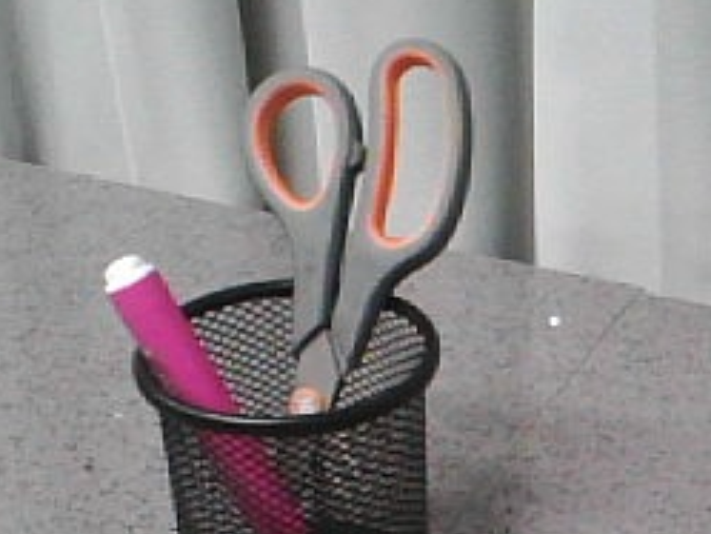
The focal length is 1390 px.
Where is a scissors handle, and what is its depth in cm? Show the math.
Location: (315, 218)
Opposite edges: (289, 73), (336, 288)
Size in pixels = √((336 - 289)² + (288 - 73)²) = 220 px
Real size ≈ 6.6 cm
Distance = focal length × real size / size in pixels = 1390 × 6.6 / 220 = 41.7 cm
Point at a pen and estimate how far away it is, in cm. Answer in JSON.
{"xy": [138, 289], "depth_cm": 39.2}
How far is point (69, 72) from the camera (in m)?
0.754
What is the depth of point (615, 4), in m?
0.605
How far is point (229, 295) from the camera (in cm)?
43.9
